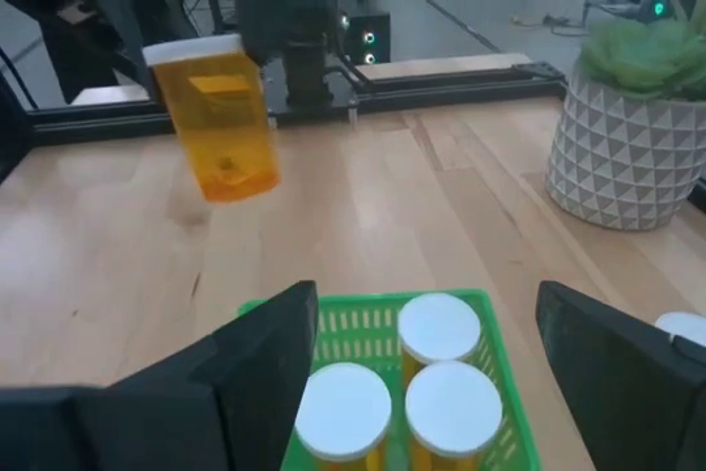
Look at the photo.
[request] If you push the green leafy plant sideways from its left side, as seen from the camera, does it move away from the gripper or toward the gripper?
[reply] Away from the gripper
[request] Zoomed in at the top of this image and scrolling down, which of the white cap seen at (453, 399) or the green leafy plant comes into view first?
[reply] The green leafy plant
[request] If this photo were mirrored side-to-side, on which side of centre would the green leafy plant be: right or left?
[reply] Left
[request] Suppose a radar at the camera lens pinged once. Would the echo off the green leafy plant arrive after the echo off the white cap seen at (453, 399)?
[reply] Yes
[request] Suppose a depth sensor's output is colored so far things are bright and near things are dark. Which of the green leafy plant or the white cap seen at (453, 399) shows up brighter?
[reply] The green leafy plant
